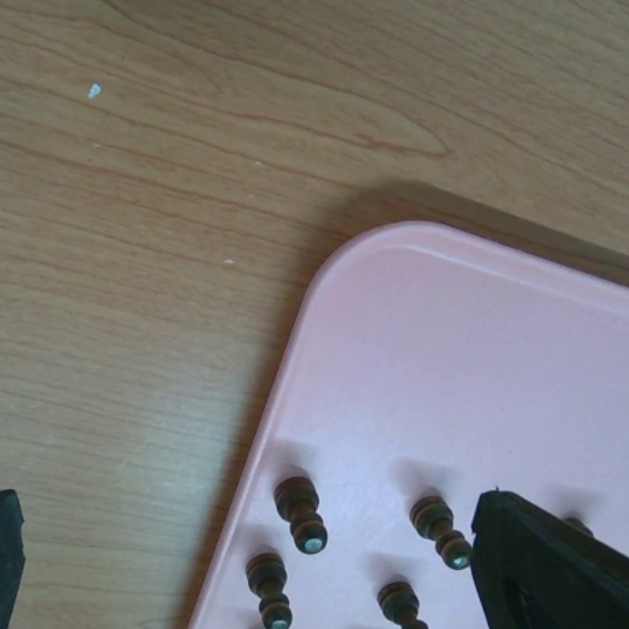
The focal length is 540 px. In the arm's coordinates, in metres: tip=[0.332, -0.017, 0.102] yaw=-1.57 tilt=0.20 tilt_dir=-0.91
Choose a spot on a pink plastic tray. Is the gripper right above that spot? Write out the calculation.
Pink plastic tray: at (469, 343)
Where the gripper would land: (206, 352)
Offset right in the image ~ 0.093 m
Offset up in the image ~ 0.000 m
Image right, in the arm's axes = (cos(yaw), sin(yaw)) = (cos(-1.57), sin(-1.57)) = (0.001, -1.000)
Image up, in the arm's axes = (-sin(yaw), cos(yaw)) = (1.000, 0.001)
Move = offset right * image right + offset up * image up = 0.093 * (0.001, -1.000) + 0.000 * (1.000, 0.001) = (0.000, -0.093) m
Goal = tip + move = (0.332, -0.017) + (0.000, -0.093) = (0.332, -0.110) m
Length of the move = sqrt(0.000**2 + (-0.093)**2) = 0.093 m
Lined up (within 0.02 m)? 0.093 >= 0.02, so no
